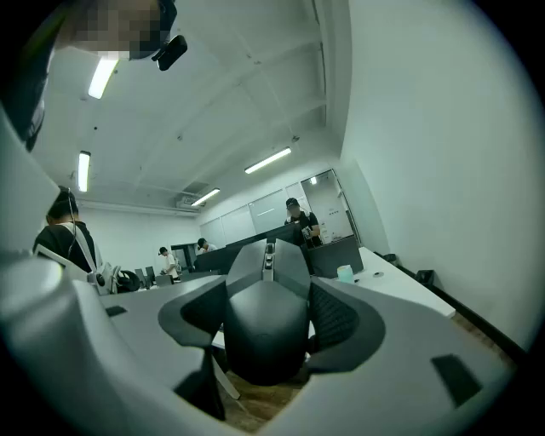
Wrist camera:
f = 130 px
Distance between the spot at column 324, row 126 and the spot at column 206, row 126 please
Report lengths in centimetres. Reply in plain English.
The real-world distance between the spot at column 324, row 126 and the spot at column 206, row 126 is approximately 298cm.

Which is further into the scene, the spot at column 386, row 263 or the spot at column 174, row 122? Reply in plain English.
Comparing the spot at column 174, row 122 and the spot at column 386, row 263, the more distant object is the spot at column 174, row 122.

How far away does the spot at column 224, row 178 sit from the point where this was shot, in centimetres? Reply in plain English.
The spot at column 224, row 178 lies at roughly 413cm from the camera.

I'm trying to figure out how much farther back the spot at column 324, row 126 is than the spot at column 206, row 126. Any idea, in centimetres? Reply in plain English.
Along the depth axis, the spot at column 324, row 126 lies beyond the spot at column 206, row 126 by 86cm.

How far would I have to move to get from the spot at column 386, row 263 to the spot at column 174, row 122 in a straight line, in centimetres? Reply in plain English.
The distance from the spot at column 386, row 263 to the spot at column 174, row 122 is 337cm.

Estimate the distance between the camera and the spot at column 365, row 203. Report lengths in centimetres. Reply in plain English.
The z-distance from the camera to the spot at column 365, row 203 is 228cm.

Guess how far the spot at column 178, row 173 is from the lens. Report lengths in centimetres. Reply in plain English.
The spot at column 178, row 173 is at a depth of 306cm.

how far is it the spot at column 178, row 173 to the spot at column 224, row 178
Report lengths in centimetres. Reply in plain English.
The direct distance between the spot at column 178, row 173 and the spot at column 224, row 178 works out to 148cm.

